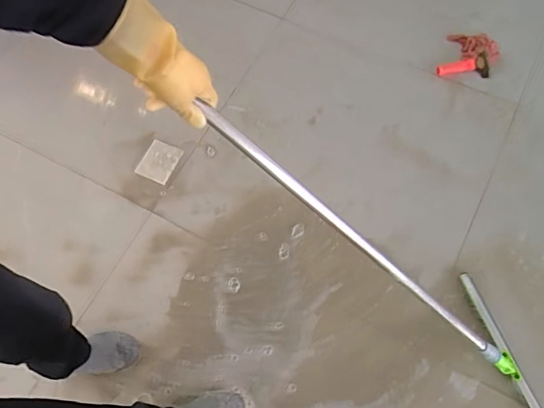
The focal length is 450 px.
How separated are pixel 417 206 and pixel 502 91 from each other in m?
0.542

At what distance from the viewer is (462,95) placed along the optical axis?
1.498 metres

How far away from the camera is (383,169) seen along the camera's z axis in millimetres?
1371

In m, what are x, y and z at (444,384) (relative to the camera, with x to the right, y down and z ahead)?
(0.427, 0.447, 1.105)

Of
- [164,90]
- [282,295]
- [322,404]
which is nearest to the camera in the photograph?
[164,90]

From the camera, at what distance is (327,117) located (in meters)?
1.414

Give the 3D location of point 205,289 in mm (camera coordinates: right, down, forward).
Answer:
(-181, 232, 1215)

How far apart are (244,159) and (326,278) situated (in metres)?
0.440

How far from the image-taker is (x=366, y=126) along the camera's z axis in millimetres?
1409

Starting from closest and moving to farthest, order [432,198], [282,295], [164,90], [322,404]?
[164,90] → [322,404] → [282,295] → [432,198]

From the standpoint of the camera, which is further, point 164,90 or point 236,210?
point 236,210

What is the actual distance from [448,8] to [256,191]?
0.962 m

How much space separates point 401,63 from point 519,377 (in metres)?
1.030

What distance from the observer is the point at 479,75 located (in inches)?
59.09

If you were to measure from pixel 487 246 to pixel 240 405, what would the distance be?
784 mm

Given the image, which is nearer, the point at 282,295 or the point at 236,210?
the point at 282,295

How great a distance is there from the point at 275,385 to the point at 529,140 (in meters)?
1.095

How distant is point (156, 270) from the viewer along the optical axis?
1244 mm

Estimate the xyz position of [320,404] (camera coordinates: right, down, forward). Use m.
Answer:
(0.118, 0.487, 1.083)

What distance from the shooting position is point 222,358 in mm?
1145

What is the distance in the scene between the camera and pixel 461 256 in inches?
48.23

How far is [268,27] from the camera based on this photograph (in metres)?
1.688

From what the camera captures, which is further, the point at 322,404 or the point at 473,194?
the point at 473,194
